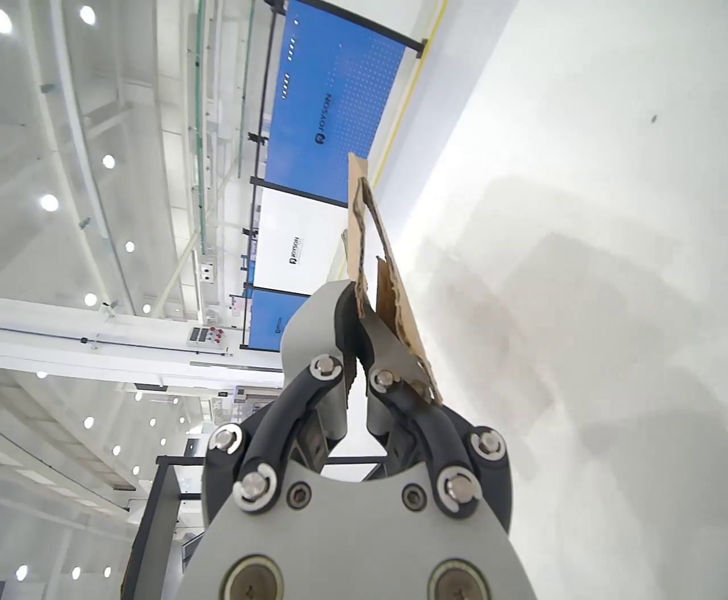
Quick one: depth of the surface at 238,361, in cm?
approximately 379.7cm

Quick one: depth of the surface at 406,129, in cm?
approximately 197.9cm

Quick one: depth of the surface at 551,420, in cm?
approximately 14.6cm

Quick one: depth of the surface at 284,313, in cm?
approximately 364.5cm

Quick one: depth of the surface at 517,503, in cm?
approximately 15.6cm

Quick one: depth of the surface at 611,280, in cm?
approximately 12.7cm

